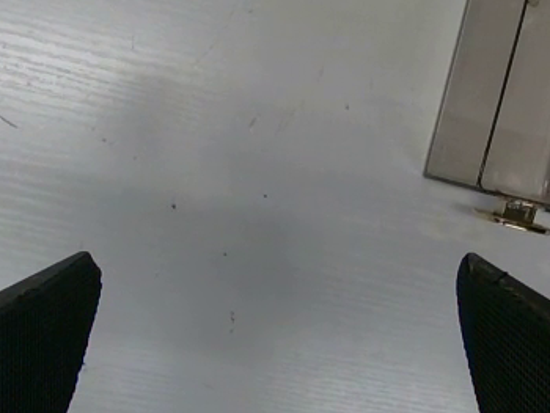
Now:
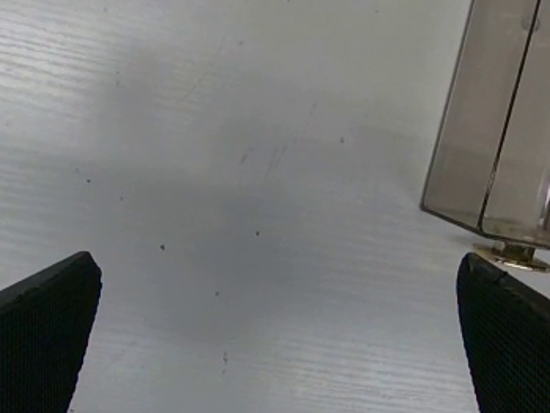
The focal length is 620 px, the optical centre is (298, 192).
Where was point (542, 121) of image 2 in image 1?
[543, 94]
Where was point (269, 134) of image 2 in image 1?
[277, 100]
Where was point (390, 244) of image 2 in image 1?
[394, 210]
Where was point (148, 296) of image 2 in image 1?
[159, 254]
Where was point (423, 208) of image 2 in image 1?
[426, 174]
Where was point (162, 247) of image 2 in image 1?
[173, 207]
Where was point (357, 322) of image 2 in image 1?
[362, 287]
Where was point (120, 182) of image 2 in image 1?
[133, 143]
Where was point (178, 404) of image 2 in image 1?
[187, 362]
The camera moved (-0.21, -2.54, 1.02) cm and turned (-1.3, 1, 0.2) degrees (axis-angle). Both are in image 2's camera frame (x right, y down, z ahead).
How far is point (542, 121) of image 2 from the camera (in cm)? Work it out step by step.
Match in image 1: (543, 94)
Lens distortion: small
With the camera's turn undone = (543, 94) rotated by (1.3, -1, -0.2) degrees = (531, 79)
Shift in y = 79 - 121 = -42 px
Pixels from centre = 79 - 192 = -113 px
Depth = (focal length * move down - pixels from centre * move ahead) / shift = (620 * (-2.54) - (-113) * 1.02) / (-42) = (-1574.8 - (-115.26)) / (-42) = -1459.54 / (-42) = 34.8 cm
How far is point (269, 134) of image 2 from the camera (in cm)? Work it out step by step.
Match in image 1: (277, 100)
Lens distortion: small
With the camera's turn undone = (277, 100) rotated by (1.3, -1, -0.2) degrees = (266, 86)
Shift in y = 86 - 134 = -48 px
Pixels from centre = 86 - 192 = -106 px
Depth = (focal length * move down - pixels from centre * move ahead) / shift = (620 * (-2.54) - (-106) * 1.02) / (-48) = (-1574.8 - (-108.12)) / (-48) = -1466.68 / (-48) = 30.6 cm
